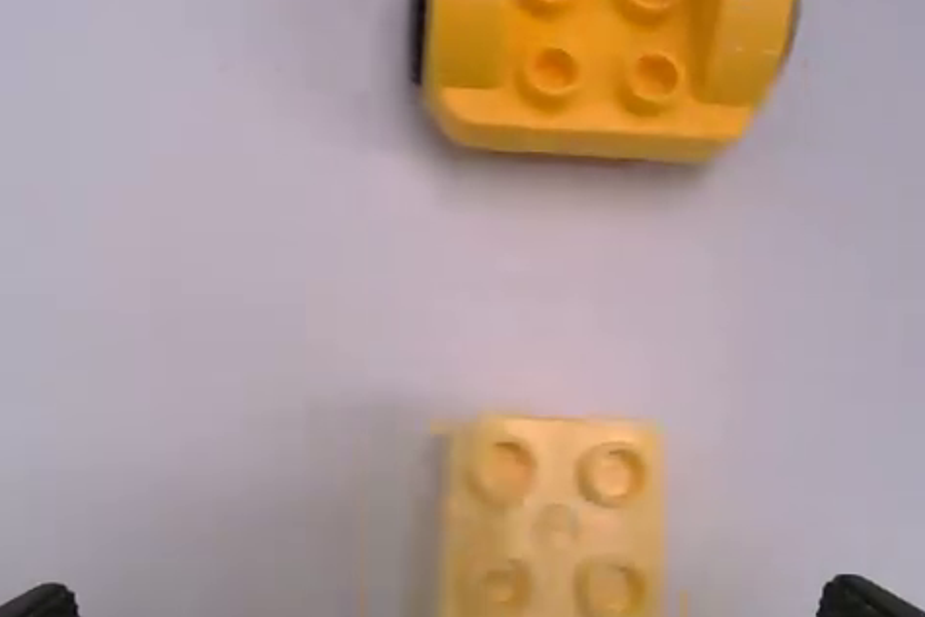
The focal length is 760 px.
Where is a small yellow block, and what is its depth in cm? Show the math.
Position in the image: (557, 575)
Edge pixels: (440, 574), (660, 581)
Size in the image = √((660 − 440)² + (581 − 574)²) = 220 px
Real size ≈ 3.1 cm
Depth = focal length × real size ÷ size in the image = 760 × 3.1 ÷ 220 = 10.7 cm
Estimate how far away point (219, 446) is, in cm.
12.7
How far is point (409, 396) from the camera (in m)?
0.131
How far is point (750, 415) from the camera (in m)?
0.134
